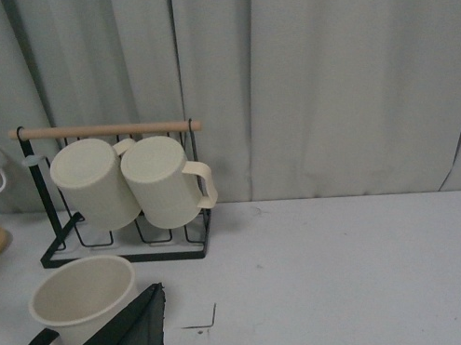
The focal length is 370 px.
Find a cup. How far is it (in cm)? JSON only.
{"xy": [159, 174], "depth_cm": 41.5}
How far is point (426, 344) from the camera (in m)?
0.388
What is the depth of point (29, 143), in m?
0.482
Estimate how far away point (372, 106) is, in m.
0.546
